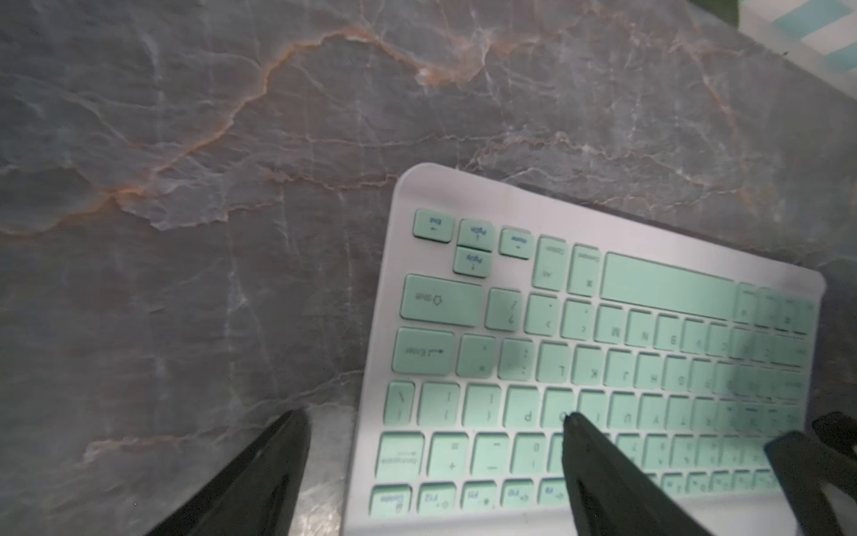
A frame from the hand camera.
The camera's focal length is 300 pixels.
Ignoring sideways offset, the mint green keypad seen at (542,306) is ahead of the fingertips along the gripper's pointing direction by 3.9 cm.
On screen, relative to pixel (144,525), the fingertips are higher.
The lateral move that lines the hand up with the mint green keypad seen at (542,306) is 4.5 cm right.
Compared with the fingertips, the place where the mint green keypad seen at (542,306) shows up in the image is higher.
